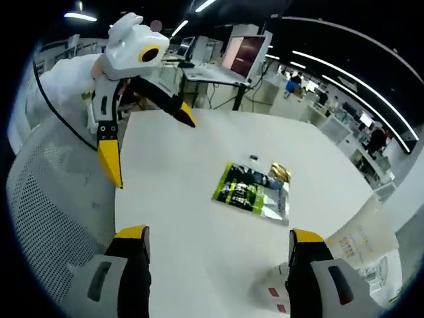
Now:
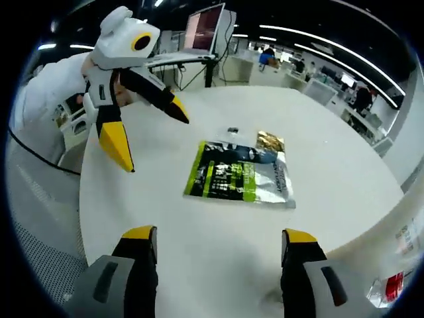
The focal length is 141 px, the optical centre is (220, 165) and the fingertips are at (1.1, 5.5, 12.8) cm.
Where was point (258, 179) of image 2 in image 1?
[266, 200]
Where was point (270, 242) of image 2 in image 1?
[267, 248]
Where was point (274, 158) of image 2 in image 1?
[280, 186]
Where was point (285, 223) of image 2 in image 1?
[281, 234]
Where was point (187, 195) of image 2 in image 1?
[214, 199]
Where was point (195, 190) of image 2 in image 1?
[220, 197]
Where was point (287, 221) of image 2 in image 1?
[281, 234]
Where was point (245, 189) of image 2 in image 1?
[255, 205]
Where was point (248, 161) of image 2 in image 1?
[261, 185]
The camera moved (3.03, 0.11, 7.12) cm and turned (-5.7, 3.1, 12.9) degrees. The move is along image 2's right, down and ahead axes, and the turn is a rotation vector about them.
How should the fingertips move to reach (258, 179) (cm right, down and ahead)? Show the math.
Same point in image 1: (266, 200)
Lens distortion: small
With the camera's turn undone = (266, 200) rotated by (5.7, -3.1, -12.9) degrees = (262, 175)
Shift in x = 262 − 258 = 4 px, too small to triangulate
Estimated depth ≈ 20.5 cm
Right of the camera ≈ 5.7 cm
Down from the camera ≈ 2.2 cm
From the fingertips = (right, down, depth) − fingertips = (5.7, 2.2, 20.5) − (1.1, 5.5, 12.8) = (4.6, -3.3, 7.7) cm
Is that point where the fingertips would close? no
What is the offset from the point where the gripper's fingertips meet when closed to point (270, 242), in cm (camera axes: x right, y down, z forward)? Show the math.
Same point in image 1: (267, 248)
Lens distortion: noticeable, but triangulation still works here
With the camera's turn undone = (267, 248) rotated by (5.7, -3.1, -12.9) degrees = (271, 218)
Shift in y = 218 − 242 = -24 px
Pixels from centre = 218 − 165 = 53 px
Depth = (focal length × move down − pixels from centre × move ahead) ÷ shift = (141 × 0.11 − 53 × 7.12) ÷ (-24) = (15.51 − 377.36) ÷ (-24) = -361.85 ÷ (-24) = 15.1 cm
Right of the camera ≈ 6.3 cm
Down from the camera ≈ 9.7 cm
From the fingertips = (right, down, depth) − fingertips = (6.3, 9.7, 15.1) − (1.1, 5.5, 12.8) = (5.2, 4.2, 2.3) cm
Is that point where the fingertips would close? no
